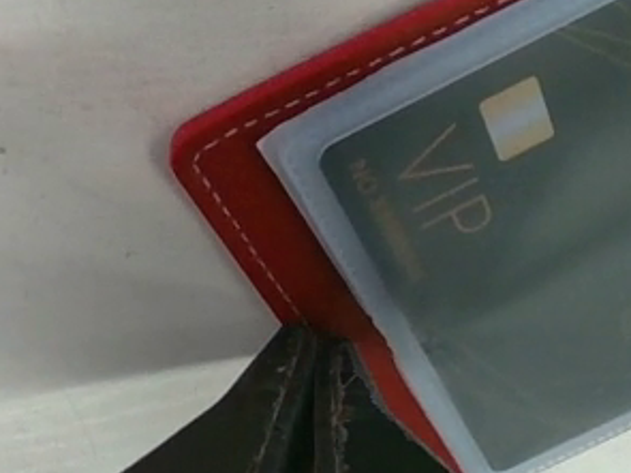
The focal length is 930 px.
Q: closer one? point (x=557, y=446) / point (x=535, y=125)
Tell me briefly.
A: Between point (x=557, y=446) and point (x=535, y=125), the one more in the foreground is point (x=535, y=125).
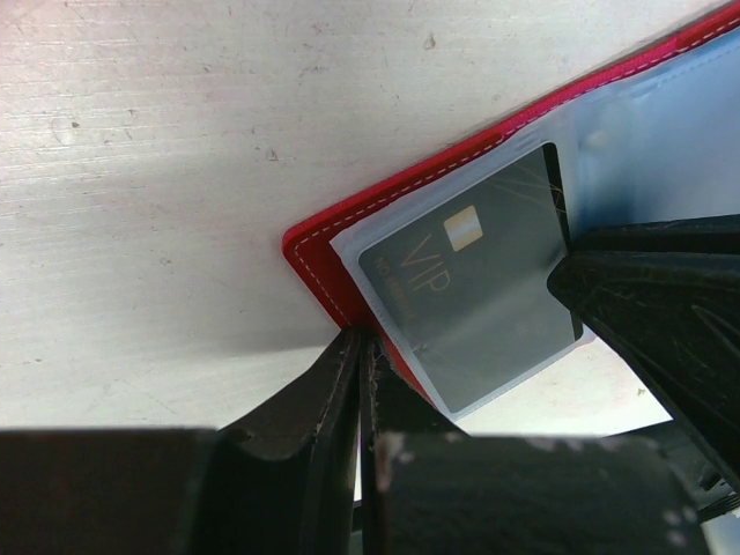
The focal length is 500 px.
Q: closer one? point (x=459, y=52) / point (x=523, y=365)
Tell me briefly.
A: Between point (x=459, y=52) and point (x=523, y=365), the one more in the foreground is point (x=459, y=52).
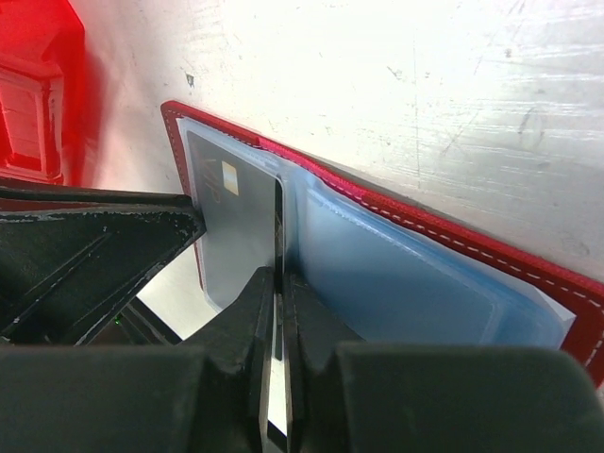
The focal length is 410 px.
Q: closer one? point (x=591, y=92) / point (x=296, y=89)
Tell me briefly.
A: Between point (x=591, y=92) and point (x=296, y=89), the one more in the foreground is point (x=591, y=92).
